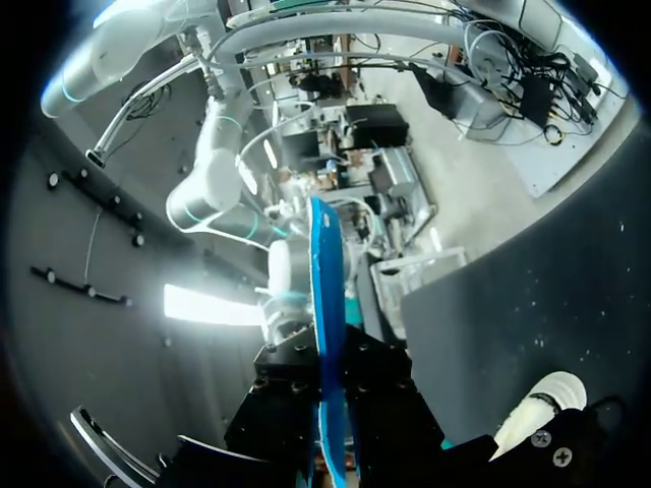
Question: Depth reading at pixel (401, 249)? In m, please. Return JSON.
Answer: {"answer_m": 2.767}

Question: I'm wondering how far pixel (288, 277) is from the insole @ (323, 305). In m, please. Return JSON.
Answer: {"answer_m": 0.290}

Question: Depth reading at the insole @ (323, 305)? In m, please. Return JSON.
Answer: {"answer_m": 0.089}

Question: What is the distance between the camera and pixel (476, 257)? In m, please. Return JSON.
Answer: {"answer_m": 1.186}

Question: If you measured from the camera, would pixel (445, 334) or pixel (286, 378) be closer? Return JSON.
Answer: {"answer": "pixel (286, 378)"}

